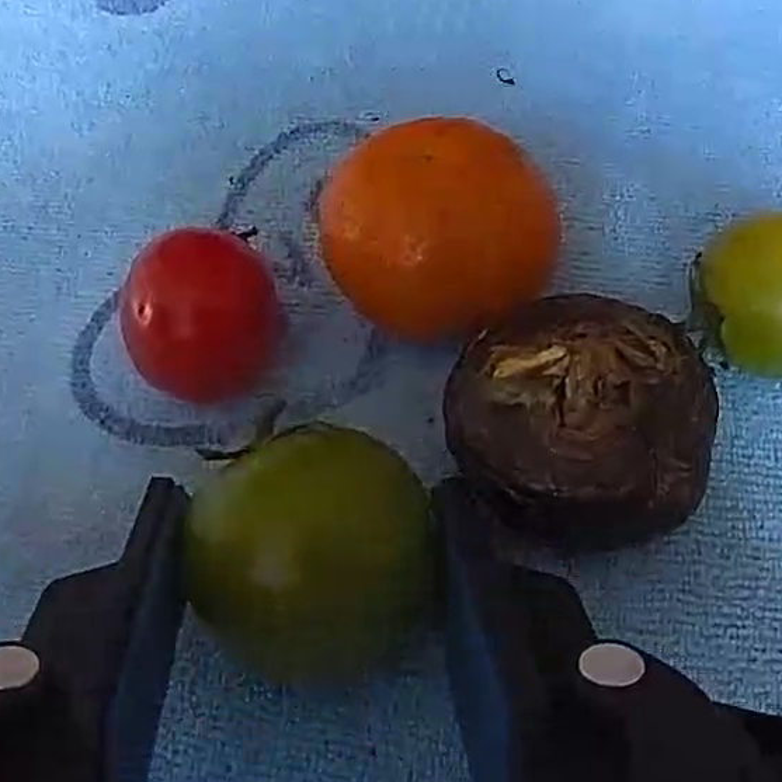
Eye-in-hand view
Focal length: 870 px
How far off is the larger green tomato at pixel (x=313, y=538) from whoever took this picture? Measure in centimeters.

about 10.2 cm

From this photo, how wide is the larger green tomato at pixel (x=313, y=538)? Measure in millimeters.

about 33 mm

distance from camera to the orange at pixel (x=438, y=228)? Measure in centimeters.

about 13.0 cm

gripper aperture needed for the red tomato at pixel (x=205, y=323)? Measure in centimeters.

about 2.7 cm

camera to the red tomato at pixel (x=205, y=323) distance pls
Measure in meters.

about 0.135 m

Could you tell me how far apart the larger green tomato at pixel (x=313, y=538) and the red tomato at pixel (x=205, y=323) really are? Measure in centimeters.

about 4.4 cm

